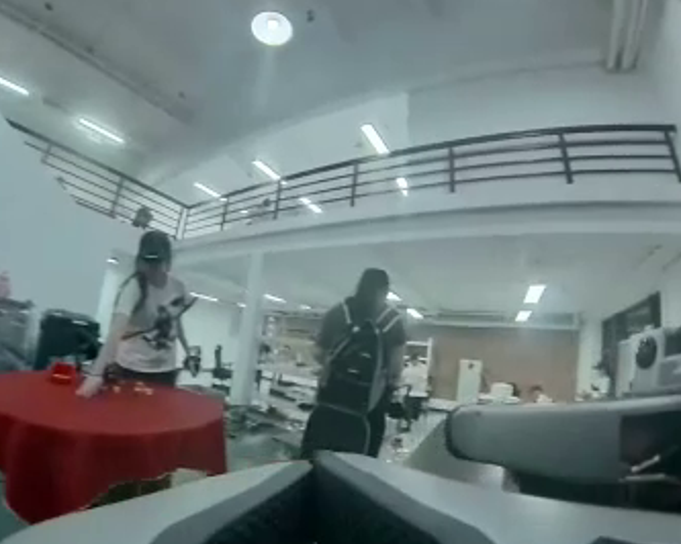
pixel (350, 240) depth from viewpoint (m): 3.66
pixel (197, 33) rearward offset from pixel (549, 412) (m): 3.95
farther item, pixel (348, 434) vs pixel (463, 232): pixel (463, 232)
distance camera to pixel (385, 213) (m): 3.46
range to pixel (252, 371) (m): 3.97
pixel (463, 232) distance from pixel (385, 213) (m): 0.86
